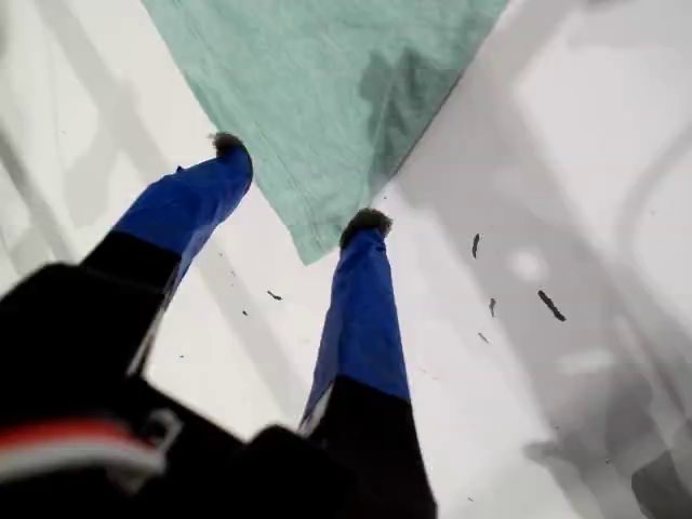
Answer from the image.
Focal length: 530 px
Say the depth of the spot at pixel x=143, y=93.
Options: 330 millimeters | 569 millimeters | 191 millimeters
330 millimeters
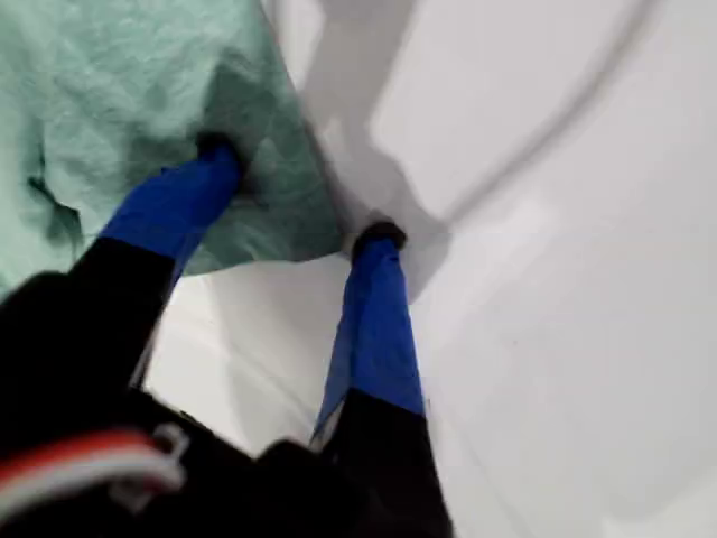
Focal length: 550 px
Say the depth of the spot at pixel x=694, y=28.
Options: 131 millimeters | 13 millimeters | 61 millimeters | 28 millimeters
131 millimeters
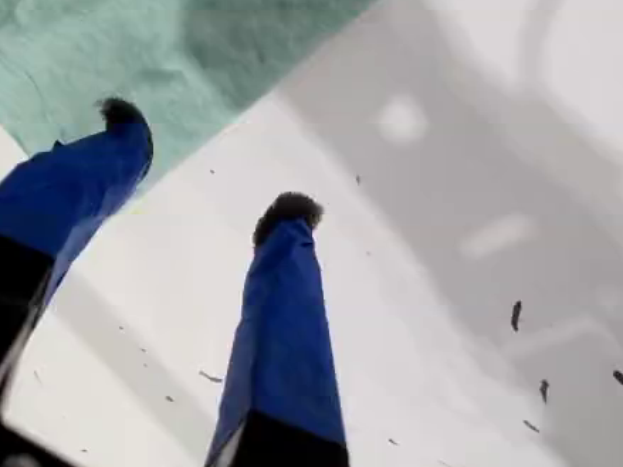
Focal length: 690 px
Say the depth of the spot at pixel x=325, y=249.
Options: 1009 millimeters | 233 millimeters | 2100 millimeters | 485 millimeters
233 millimeters
